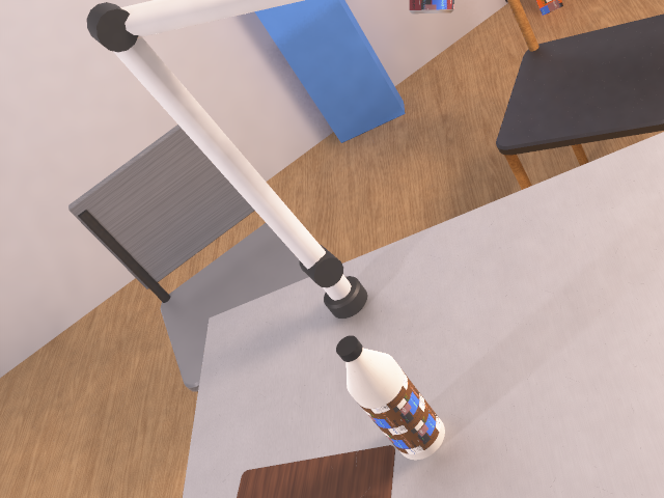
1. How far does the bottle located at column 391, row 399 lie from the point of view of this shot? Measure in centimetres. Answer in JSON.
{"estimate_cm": 102}
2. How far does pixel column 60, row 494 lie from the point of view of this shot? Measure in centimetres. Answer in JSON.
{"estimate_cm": 273}
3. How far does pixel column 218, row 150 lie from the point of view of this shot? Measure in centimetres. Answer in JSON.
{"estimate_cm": 114}
